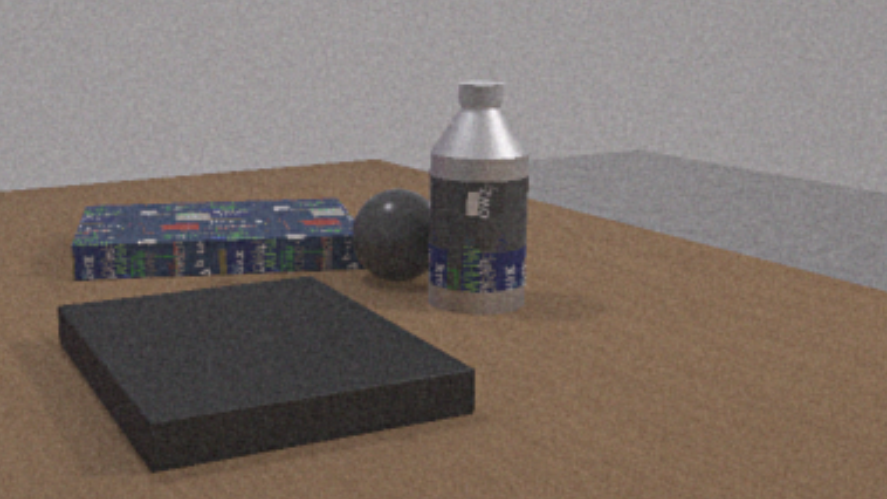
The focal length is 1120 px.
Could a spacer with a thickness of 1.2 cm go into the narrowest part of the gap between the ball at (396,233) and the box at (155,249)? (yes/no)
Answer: no
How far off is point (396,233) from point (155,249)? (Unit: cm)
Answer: 18.0 cm
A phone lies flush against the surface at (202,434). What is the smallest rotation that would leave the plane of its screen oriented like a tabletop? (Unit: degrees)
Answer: 90 degrees
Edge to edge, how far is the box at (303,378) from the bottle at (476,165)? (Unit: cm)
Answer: 7.7 cm
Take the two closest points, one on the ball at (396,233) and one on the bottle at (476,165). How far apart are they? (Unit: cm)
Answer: 1.0 cm
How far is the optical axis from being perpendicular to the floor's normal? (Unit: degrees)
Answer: 13 degrees
